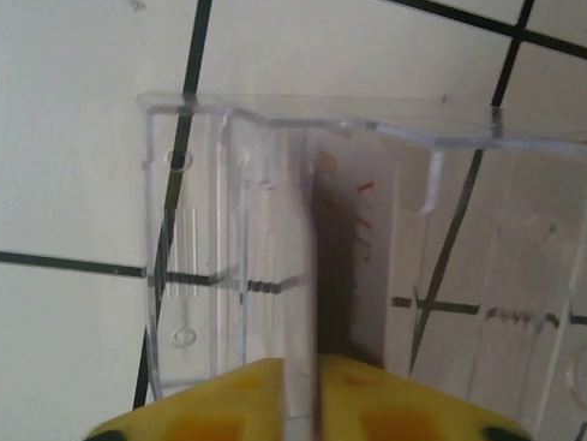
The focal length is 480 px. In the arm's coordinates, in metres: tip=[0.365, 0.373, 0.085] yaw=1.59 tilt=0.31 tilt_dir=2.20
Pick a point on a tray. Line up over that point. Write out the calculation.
Tray: pixel (183, 212)
Where the gripper would land: (246, 253)
Offset right in the picture ≈ -0.020 m
Offset up in the picture ≈ 0.016 m
Picture right, in the arm's axes = (cos(yaw), sin(yaw)) = (cos(1.59), sin(1.59)) = (-0.019, 1.000)
Picture up, in the arm's axes = (-sin(yaw), cos(yaw)) = (-1.000, -0.019)
Move = offset right * picture right + offset up * picture up = -0.020 * (-0.019, 1.000) + 0.016 * (-1.000, -0.019) = (-0.016, -0.020) m
New position = tip + move = (0.365, 0.373) + (-0.016, -0.020) = (0.349, 0.353) m
Length of the move = sqrt((-0.016)^2 + (-0.020)^2) = 0.026 m
Lined up already (within 0.02 m)? 0.026 >= 0.02, so no
